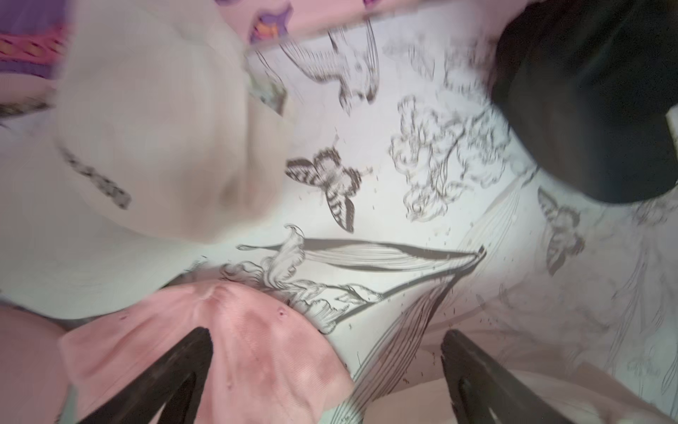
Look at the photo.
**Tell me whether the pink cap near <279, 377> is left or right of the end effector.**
Left.

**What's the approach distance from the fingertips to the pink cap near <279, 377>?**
3.5 cm.

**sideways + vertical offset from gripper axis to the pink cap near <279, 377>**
Left 3.4 cm / down 8.6 cm.

